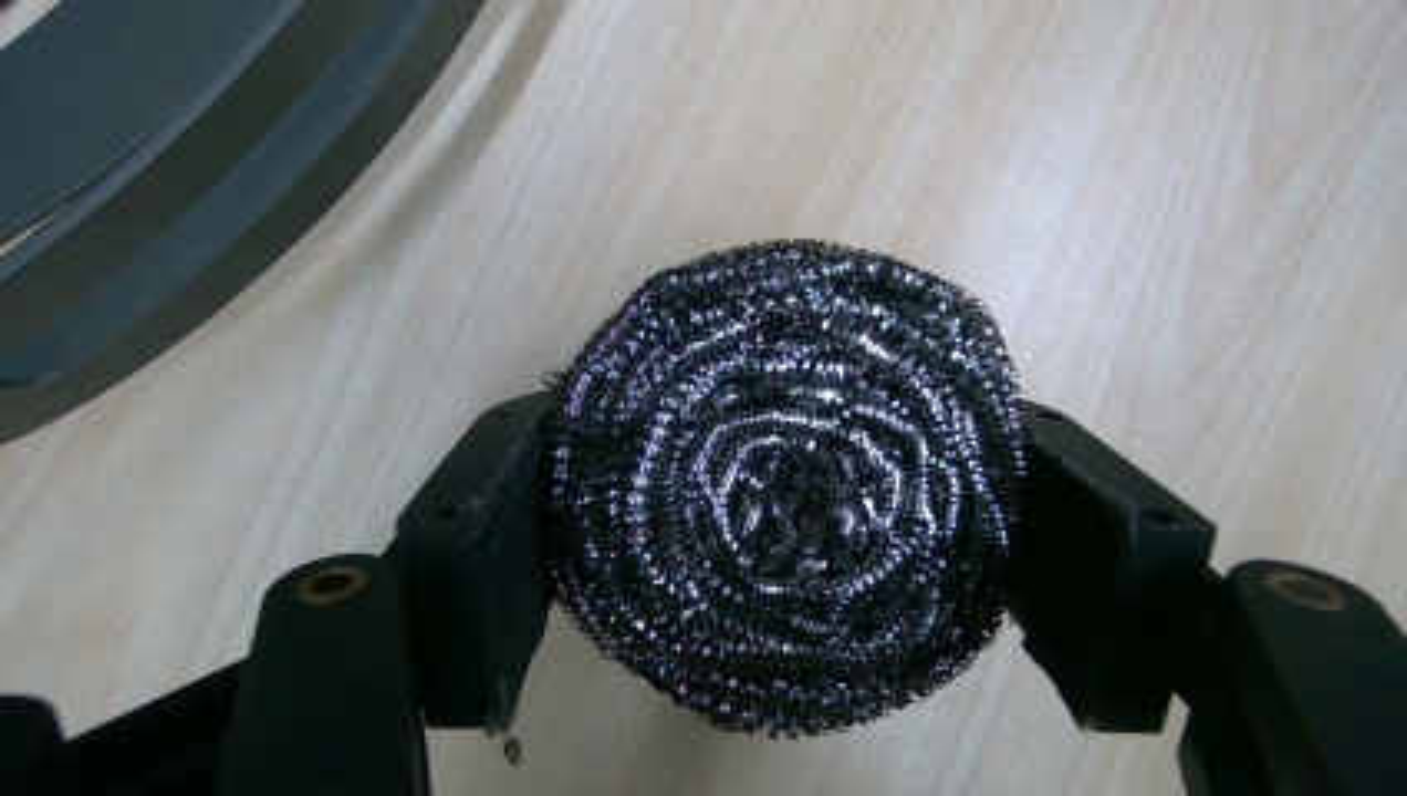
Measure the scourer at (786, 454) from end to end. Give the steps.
True size ≈ 5.7 cm
Edges: (786, 243), (786, 731)
Size in pixels = 731 − 243 = 488 px
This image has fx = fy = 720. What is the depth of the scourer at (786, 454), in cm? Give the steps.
Distance from the camera = focal length × true size ÷ size in pixels = 720 × 5.7 ÷ 488 = 8.4 cm
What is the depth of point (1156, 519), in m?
0.071
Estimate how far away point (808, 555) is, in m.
0.082
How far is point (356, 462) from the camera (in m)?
0.139
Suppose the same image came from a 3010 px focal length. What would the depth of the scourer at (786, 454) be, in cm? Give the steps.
Distance from the camera = focal length × true size ÷ size in pixels = 3010 × 5.7 ÷ 488 = 35.2 cm
